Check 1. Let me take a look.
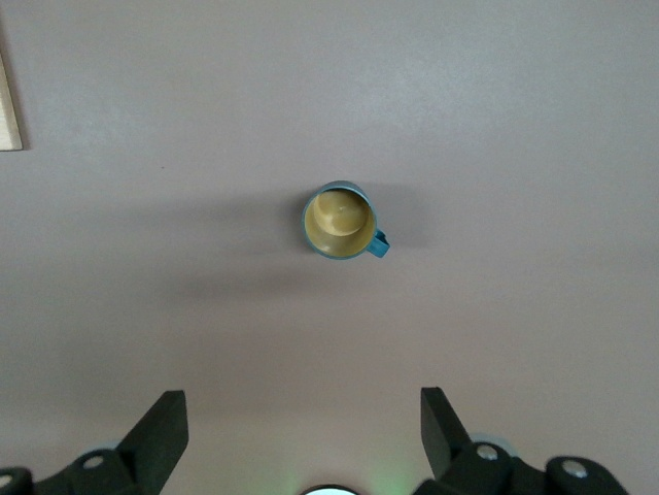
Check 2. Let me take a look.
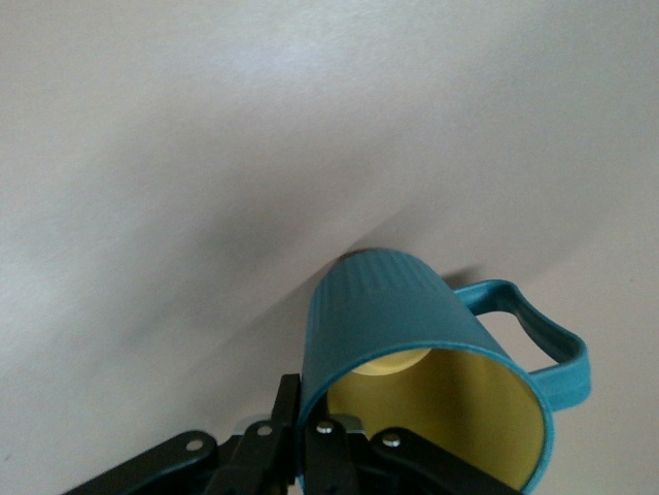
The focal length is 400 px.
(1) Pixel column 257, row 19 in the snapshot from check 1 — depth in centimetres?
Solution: 47.2 centimetres.
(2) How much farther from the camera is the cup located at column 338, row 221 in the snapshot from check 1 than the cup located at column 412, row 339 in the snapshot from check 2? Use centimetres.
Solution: 40.6 centimetres.
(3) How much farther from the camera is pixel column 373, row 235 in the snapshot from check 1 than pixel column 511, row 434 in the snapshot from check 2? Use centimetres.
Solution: 34.5 centimetres.
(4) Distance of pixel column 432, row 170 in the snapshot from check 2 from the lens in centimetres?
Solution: 20.4 centimetres.
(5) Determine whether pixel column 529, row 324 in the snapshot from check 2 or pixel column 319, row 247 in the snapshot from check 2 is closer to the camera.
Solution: Pixel column 529, row 324 in the snapshot from check 2.
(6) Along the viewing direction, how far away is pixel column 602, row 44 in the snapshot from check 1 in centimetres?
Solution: 46.3 centimetres.
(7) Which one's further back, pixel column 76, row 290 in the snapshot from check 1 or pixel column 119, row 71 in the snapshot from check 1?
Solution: Pixel column 76, row 290 in the snapshot from check 1.
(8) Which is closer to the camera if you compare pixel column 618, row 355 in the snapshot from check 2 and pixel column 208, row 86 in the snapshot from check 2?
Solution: Pixel column 208, row 86 in the snapshot from check 2.
